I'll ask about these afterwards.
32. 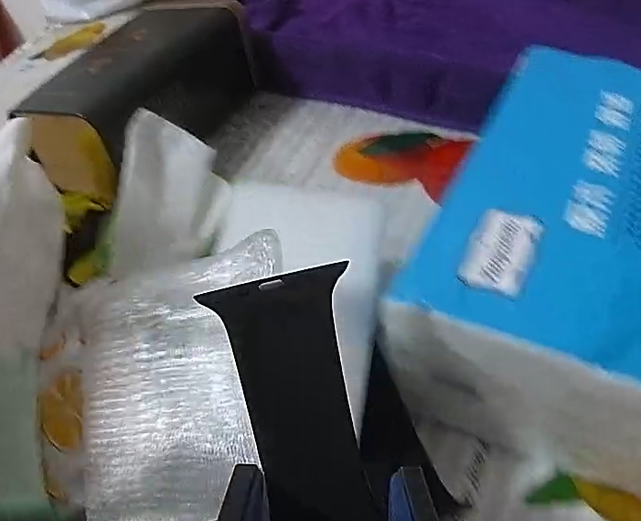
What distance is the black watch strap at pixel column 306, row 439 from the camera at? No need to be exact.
12 cm

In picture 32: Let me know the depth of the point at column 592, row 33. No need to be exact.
34 cm

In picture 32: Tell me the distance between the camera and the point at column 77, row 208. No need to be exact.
24 cm

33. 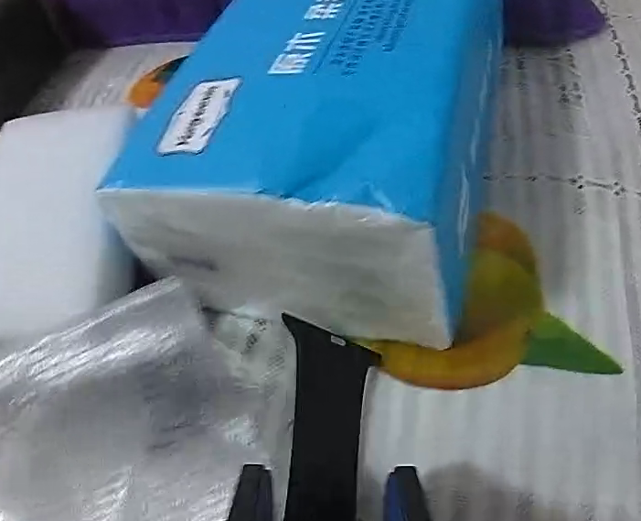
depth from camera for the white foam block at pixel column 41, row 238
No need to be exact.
15 cm

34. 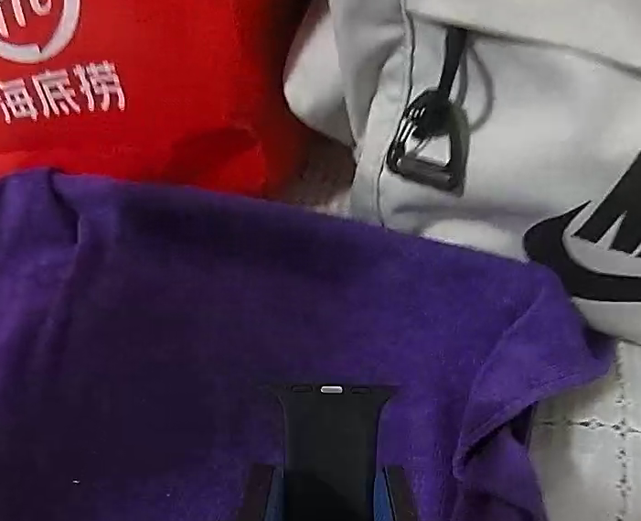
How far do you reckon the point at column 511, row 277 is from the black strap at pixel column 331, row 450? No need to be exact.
14 cm

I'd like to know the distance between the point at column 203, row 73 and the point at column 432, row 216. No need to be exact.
13 cm

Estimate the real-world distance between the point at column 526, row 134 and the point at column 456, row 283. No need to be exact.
7 cm

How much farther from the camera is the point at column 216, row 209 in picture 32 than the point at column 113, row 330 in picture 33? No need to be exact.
5 cm

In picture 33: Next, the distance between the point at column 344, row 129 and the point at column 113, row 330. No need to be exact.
8 cm

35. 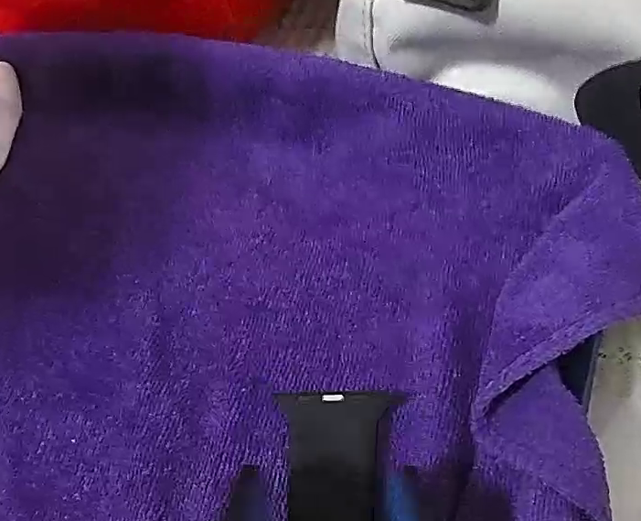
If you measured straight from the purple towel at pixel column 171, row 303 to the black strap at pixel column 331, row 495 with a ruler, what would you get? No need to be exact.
8 cm

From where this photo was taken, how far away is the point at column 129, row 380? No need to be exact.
15 cm

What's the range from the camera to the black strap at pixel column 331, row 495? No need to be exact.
13 cm

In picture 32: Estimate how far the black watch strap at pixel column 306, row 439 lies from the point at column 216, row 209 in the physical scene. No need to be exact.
10 cm

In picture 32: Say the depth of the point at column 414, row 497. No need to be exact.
10 cm

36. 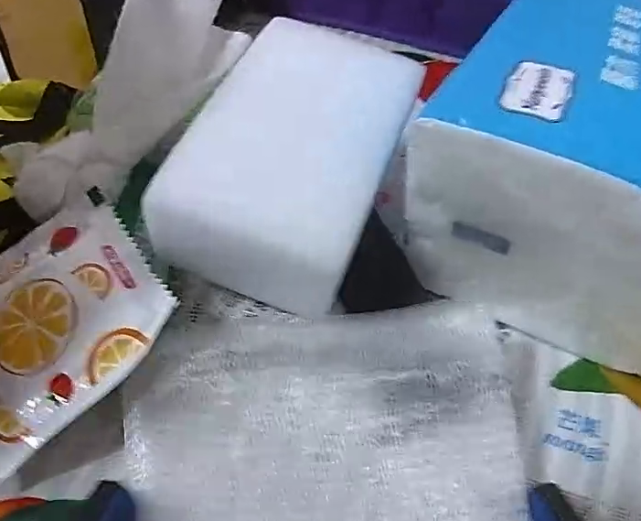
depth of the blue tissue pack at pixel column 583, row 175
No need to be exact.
11 cm

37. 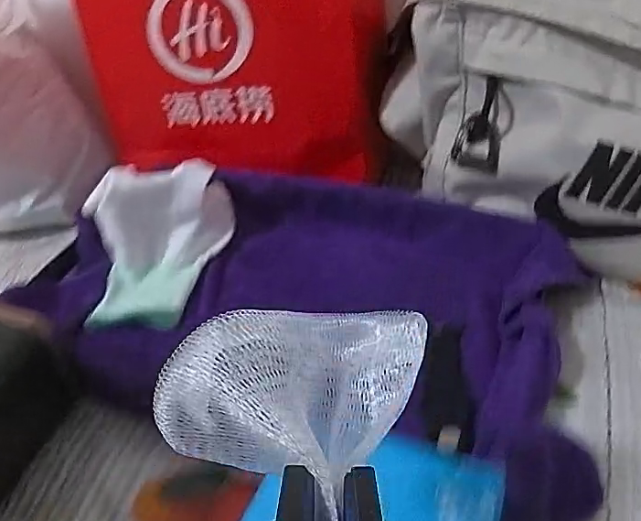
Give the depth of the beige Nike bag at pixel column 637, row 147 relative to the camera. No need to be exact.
30 cm

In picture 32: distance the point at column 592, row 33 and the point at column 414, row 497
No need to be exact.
36 cm

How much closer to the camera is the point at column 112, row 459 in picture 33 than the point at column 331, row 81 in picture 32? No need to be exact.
17 cm

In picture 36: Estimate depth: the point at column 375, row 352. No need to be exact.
14 cm

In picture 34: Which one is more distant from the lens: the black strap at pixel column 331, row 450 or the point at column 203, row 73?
The point at column 203, row 73

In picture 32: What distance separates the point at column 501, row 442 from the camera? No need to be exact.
16 cm

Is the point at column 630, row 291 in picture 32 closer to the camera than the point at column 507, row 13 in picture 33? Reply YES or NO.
YES

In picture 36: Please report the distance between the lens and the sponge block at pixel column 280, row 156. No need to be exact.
14 cm

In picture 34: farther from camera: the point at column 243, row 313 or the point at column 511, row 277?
The point at column 243, row 313

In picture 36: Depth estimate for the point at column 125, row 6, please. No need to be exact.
16 cm

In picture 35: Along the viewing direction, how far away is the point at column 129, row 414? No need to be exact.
15 cm

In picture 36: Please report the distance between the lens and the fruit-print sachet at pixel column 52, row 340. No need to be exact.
13 cm

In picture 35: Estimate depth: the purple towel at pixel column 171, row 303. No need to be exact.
17 cm

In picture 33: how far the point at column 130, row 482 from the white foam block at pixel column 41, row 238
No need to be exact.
8 cm

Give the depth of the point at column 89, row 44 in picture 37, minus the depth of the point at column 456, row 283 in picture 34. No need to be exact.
19 cm

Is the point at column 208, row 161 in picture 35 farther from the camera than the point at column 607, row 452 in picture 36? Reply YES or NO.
YES

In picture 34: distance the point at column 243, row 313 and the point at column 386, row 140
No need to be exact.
10 cm

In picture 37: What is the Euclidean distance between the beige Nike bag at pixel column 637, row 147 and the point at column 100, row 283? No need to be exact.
37 cm

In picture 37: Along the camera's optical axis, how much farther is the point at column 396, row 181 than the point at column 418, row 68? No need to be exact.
12 cm

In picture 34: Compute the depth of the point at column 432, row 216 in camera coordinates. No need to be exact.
24 cm

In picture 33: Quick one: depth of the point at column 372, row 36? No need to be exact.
14 cm

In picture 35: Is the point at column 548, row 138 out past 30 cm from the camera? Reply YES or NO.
NO

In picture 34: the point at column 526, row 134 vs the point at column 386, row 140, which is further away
The point at column 386, row 140

